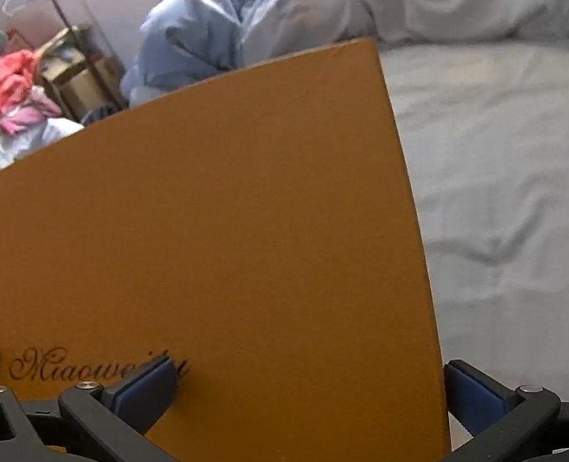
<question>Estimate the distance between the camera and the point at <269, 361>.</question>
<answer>4.9 inches</answer>
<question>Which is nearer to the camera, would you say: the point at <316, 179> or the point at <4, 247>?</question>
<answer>the point at <316, 179></answer>
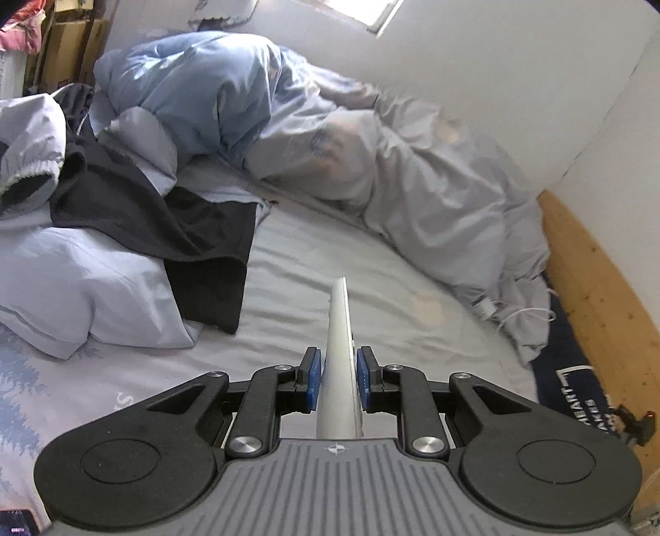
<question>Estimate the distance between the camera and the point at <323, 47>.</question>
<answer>33.3 inches</answer>
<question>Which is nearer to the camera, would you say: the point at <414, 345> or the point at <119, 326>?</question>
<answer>the point at <119, 326></answer>
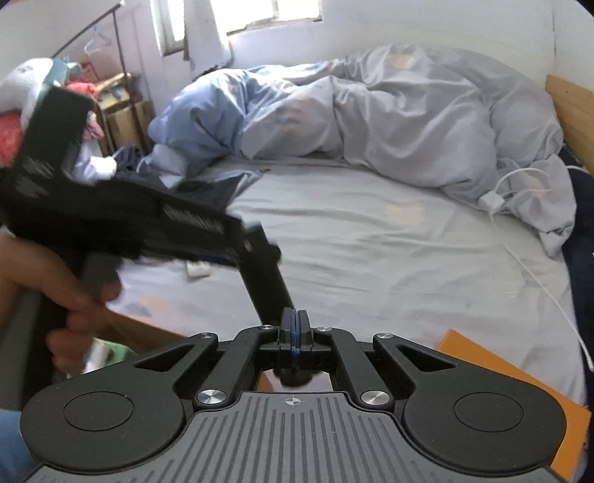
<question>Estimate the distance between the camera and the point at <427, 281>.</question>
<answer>16.9 inches</answer>
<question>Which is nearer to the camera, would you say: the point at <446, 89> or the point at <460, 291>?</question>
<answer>the point at <460, 291></answer>
